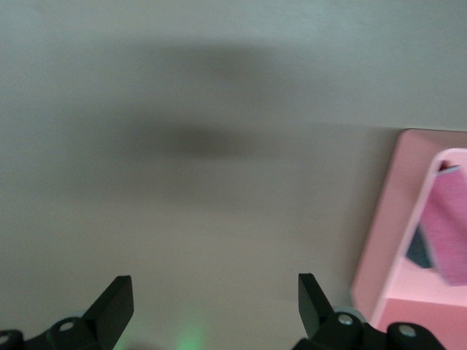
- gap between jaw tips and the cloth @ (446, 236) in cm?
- 35.5 cm
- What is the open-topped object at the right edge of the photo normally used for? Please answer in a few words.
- Holding or storing items
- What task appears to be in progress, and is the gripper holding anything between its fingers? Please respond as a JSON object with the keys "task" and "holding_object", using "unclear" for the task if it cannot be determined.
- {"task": "unclear", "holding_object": false}
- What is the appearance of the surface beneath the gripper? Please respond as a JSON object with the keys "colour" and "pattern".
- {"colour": "grey", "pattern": "plain"}
